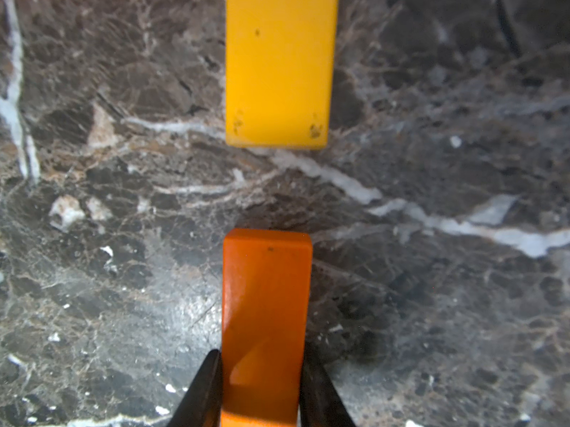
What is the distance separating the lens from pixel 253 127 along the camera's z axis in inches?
2.71

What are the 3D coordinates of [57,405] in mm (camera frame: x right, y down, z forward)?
(-116, 91, 108)

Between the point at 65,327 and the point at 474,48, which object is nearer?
the point at 474,48

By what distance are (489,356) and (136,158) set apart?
146 millimetres

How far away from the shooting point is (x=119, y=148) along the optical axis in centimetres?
8.6

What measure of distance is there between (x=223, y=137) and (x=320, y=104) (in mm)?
35

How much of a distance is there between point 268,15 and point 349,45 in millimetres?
28

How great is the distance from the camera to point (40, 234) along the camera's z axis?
93mm

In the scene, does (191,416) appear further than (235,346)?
No

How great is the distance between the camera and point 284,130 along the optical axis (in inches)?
2.71

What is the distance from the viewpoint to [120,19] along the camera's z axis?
0.078 metres

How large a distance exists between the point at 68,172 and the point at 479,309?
0.161 metres

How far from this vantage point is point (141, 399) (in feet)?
0.345

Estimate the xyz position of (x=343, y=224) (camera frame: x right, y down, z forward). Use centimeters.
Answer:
(2.0, 0.4, 8.8)

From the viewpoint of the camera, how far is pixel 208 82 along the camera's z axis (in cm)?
8.1

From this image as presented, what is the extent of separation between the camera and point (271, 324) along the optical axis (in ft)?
0.260

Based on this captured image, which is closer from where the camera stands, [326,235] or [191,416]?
[191,416]
